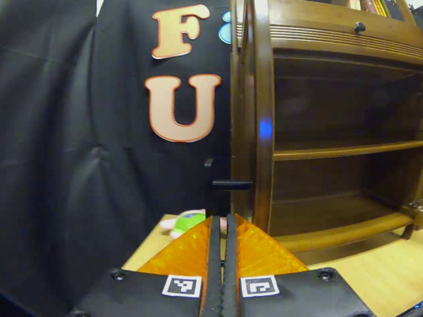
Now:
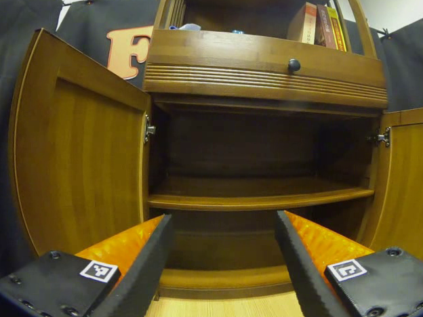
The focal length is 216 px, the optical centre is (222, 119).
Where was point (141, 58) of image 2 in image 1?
[192, 35]
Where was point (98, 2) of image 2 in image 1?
out of view
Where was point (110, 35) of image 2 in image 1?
[156, 16]
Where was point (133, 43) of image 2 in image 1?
[181, 22]
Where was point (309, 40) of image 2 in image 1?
[357, 11]
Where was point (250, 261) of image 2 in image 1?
[321, 224]
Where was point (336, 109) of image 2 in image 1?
[395, 65]
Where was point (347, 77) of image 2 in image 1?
[398, 39]
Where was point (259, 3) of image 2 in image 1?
out of view
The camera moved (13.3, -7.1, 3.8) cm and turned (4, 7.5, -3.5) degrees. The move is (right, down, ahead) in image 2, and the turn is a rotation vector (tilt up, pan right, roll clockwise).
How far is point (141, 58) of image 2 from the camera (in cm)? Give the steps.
In image 1: (192, 35)
Lens distortion: too large to triangulate
Depth by eye ≈ 85.7 cm
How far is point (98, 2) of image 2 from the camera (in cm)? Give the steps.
In image 1: out of view, so can't triangulate
Depth by eye ≈ 92.3 cm
